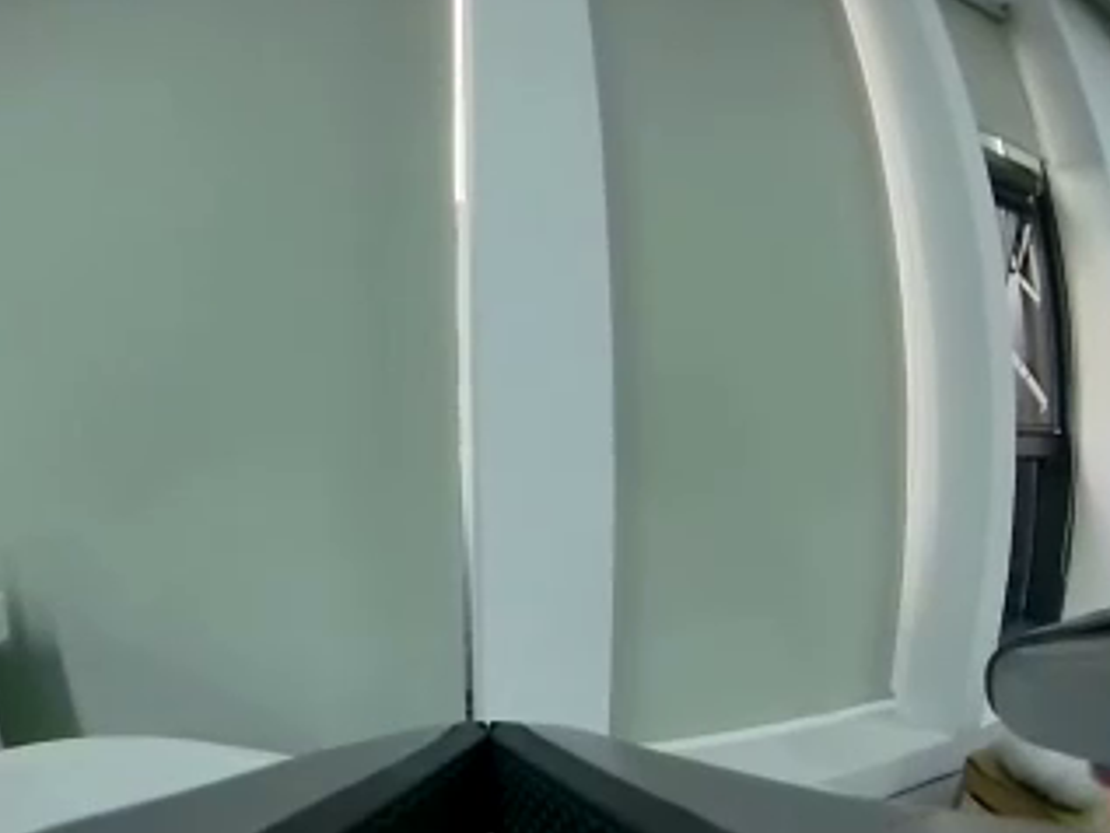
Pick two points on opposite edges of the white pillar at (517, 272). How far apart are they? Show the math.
Actual size ~ 23.3 cm
Edge pixels: (460, 272), (611, 272)
Apparent size = 611 - 460 = 151 px
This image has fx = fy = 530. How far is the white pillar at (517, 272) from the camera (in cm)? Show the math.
Depth = focal length * actual size / apparent size = 530 * 23.3 / 151 = 81.8 cm
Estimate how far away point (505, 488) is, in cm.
77.9
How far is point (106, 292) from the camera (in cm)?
83.0
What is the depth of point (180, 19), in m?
0.81
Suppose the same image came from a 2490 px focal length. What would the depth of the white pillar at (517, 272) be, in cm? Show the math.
Depth = focal length * actual size / apparent size = 2490 * 23.3 / 151 = 384.2 cm
